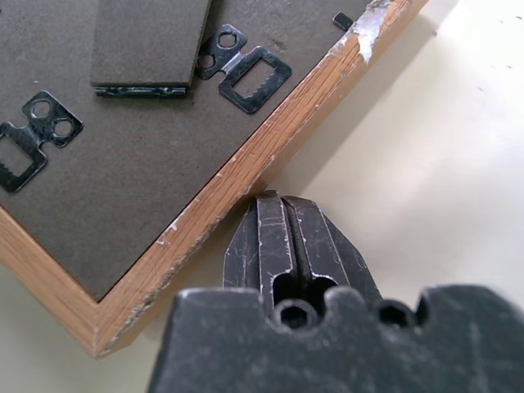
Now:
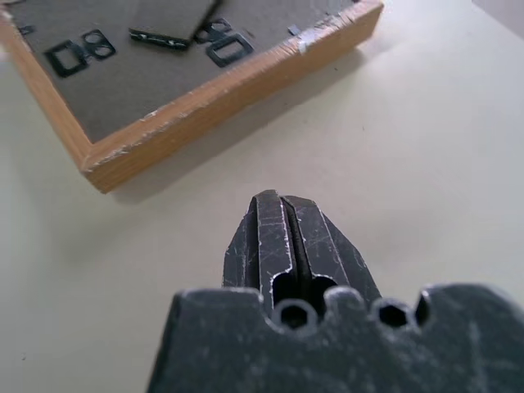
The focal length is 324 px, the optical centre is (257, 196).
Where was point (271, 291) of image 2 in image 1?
on the gripper
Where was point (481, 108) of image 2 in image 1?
out of view
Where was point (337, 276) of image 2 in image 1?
on the gripper
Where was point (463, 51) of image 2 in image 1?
out of view
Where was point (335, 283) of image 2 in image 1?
on the gripper
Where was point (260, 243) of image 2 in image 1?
on the gripper
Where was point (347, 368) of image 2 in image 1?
on the gripper
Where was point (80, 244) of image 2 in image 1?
out of view
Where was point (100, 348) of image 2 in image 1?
out of view
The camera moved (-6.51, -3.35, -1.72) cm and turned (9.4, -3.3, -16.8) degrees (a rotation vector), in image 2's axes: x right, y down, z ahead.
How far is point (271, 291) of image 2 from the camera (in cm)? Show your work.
Match in image 1: it moves with the camera, so can't triangulate
Estimated depth ≈ 6.0 cm
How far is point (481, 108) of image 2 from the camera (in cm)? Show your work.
Match in image 1: out of view, so can't triangulate
Estimated depth ≈ 16.3 cm
